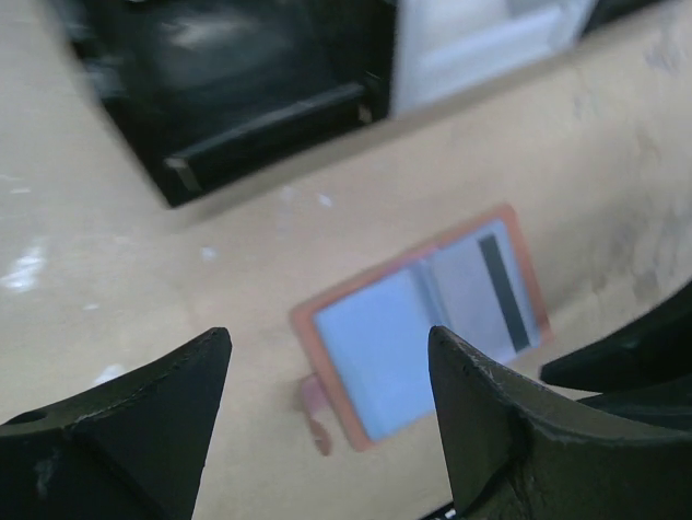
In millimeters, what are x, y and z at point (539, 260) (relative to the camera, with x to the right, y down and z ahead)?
(134, 0, 291)

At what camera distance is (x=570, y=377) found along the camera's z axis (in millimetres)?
240

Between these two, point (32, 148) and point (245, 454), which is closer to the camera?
point (32, 148)

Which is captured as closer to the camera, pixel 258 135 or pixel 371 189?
pixel 258 135

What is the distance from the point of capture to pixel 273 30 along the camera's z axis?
8.77 inches

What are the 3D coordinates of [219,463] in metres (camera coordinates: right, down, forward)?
(-0.075, 0.120, 0.248)

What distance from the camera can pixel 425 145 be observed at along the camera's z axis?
0.845 ft

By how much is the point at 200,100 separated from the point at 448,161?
0.15 meters

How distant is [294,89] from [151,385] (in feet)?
0.60

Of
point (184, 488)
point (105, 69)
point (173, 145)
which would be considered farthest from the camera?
point (173, 145)

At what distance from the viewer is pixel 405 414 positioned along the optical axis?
0.28 metres

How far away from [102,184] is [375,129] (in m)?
0.15

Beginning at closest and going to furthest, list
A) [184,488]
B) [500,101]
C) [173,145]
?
[184,488]
[173,145]
[500,101]

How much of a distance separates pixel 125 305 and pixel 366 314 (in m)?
0.14

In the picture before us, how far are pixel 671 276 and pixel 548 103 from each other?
6.96 inches

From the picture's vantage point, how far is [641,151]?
0.30 meters

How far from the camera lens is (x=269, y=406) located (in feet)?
0.83

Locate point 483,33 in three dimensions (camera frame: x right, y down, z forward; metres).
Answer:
(0.071, -0.116, 0.217)

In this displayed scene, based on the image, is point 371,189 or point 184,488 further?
point 371,189

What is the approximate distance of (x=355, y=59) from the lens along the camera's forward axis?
0.21 meters

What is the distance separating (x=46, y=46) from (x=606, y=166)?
0.34 meters

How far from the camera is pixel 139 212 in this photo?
8.64 inches

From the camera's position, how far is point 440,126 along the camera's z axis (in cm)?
25.8
